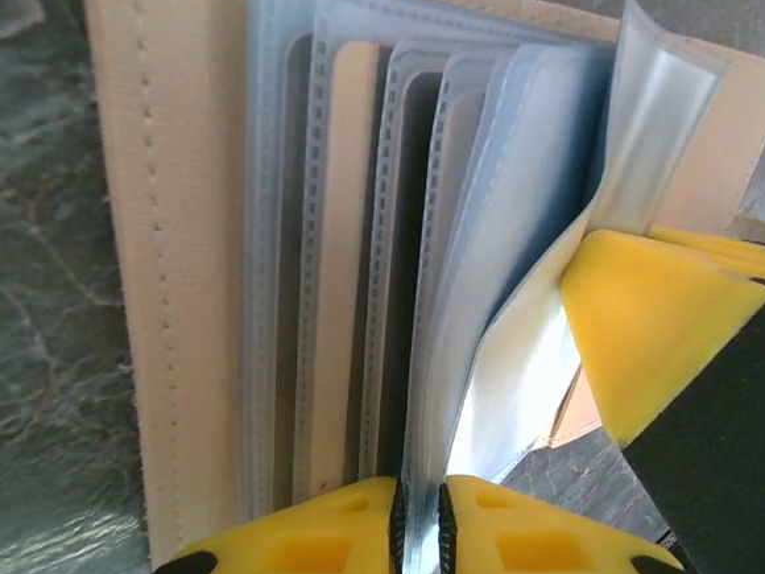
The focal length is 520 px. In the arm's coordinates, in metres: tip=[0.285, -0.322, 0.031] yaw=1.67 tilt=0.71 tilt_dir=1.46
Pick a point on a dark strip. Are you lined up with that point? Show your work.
Dark strip: pixel (406, 252)
Spot straight below the gripper: (407, 483)
Gap right in the picture ≈ 0.010 m
Gap up in the picture ≈ 0.040 m
Picture right, in the arm's axes = (cos(yaw), sin(yaw)) = (cos(1.67), sin(1.67)) = (-0.099, 0.995)
Picture up, in the arm's axes = (-sin(yaw), cos(yaw)) = (-0.995, -0.099)
Move = gap right * picture right + gap up * picture up = 0.010 * (-0.099, 0.995) + 0.040 * (-0.995, -0.099) = (-0.041, 0.006) m
New position = tip + move = (0.285, -0.322) + (-0.041, 0.006) = (0.244, -0.316) m
Distance to move = sqrt((-0.041)^2 + 0.006^2) = 0.041 m
Lined up (within 0.02 m)? 0.041 >= 0.02, so no
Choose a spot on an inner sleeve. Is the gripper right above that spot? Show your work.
Inner sleeve: pixel (455, 385)
Spot straight below the gripper: (407, 483)
Gap right in the picture ≈ 0.015 m
Gap up in the picture ≈ 0.013 m
Picture right, in the arm's axes = (cos(yaw), sin(yaw)) = (cos(1.67), sin(1.67)) = (-0.099, 0.995)
Picture up, in the arm's axes = (-sin(yaw), cos(yaw)) = (-0.995, -0.099)
Move = gap right * picture right + gap up * picture up = 0.015 * (-0.099, 0.995) + 0.013 * (-0.995, -0.099) = (-0.014, 0.014) m
New position = tip + move = (0.285, -0.322) + (-0.014, 0.014) = (0.271, -0.308) m
Distance to move = sqrt((-0.014)^2 + 0.014^2) = 0.01980 m
Lined up (within 0.02 m)? 0.01980 < 0.02, so yes
